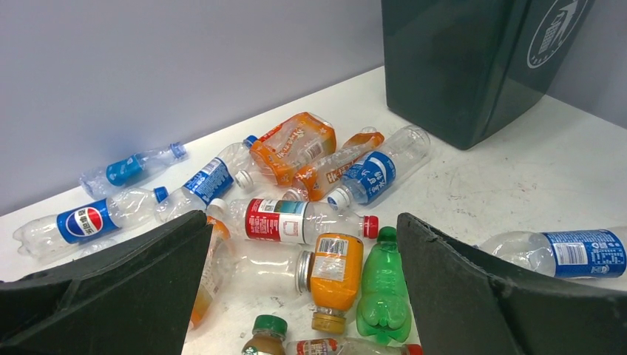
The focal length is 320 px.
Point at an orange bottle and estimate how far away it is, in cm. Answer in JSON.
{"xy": [336, 270], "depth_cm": 38.5}
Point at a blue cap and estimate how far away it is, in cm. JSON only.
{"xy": [160, 191], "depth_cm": 56.6}
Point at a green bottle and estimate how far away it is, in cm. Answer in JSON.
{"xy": [384, 310], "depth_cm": 34.3}
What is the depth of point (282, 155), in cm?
57.7
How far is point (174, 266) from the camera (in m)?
0.11
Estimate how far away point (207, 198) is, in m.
0.54
